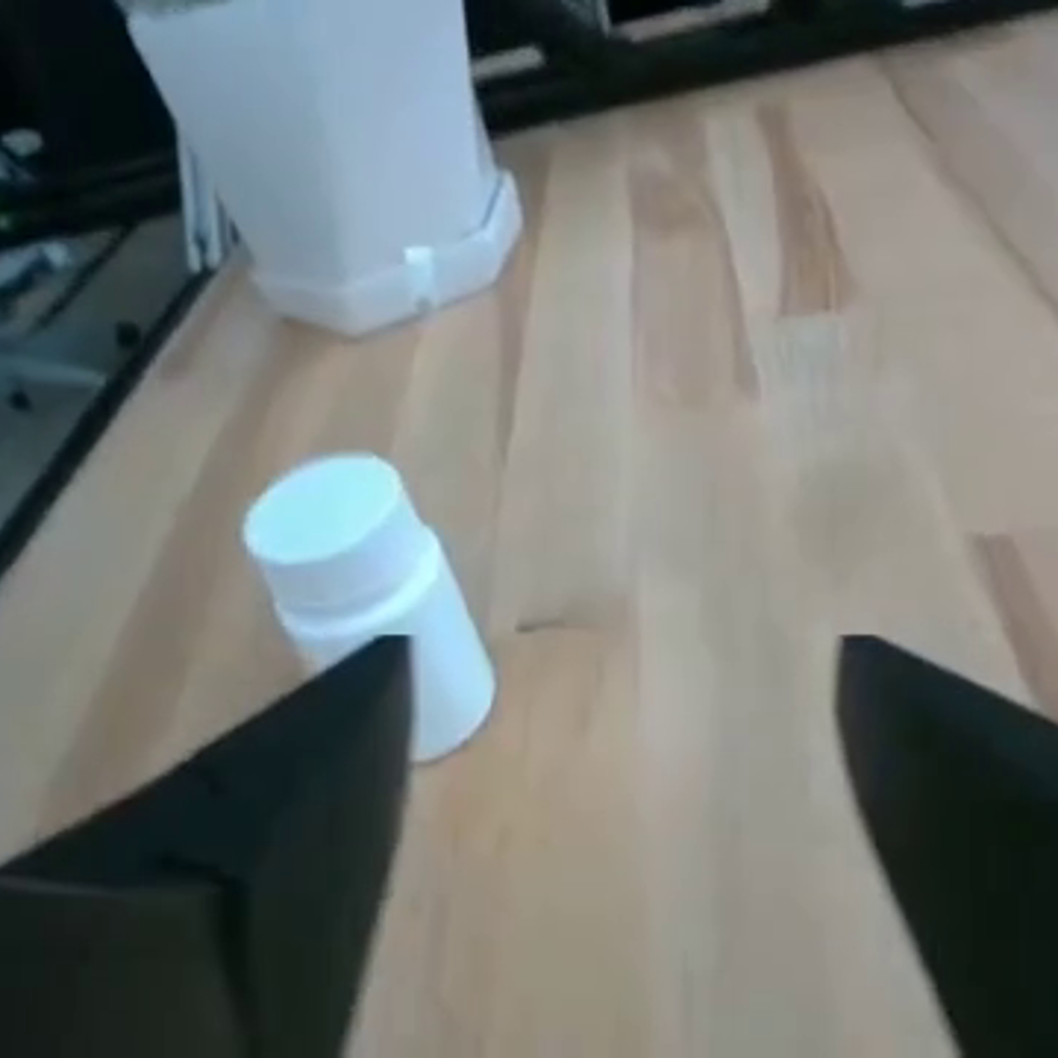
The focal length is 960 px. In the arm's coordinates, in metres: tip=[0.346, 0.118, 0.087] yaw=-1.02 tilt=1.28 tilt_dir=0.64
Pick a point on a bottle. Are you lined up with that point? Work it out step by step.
Bottle: at (348, 556)
Going straight down, the gripper lands at: (778, 1053)
Offset right in the picture ≈ -0.063 m
Offset up in the picture ≈ 0.075 m
Picture right, in the arm's axes = (cos(yaw), sin(yaw)) = (cos(-1.02), sin(-1.02)) = (0.523, -0.852)
Picture up, in the arm's axes = (-sin(yaw), cos(yaw)) = (0.852, 0.523)
Move = offset right × picture right + offset up × picture up = -0.063 × (0.523, -0.852) + 0.075 × (0.852, 0.523) = (0.031, 0.093) m
Goal = tip + move = (0.346, 0.118) + (0.031, 0.093) = (0.377, 0.211) m
Distance to move = √(0.031² + 0.093²) = 0.098 m
Lined up (within 0.02 m)? 0.098 ≥ 0.02, so no
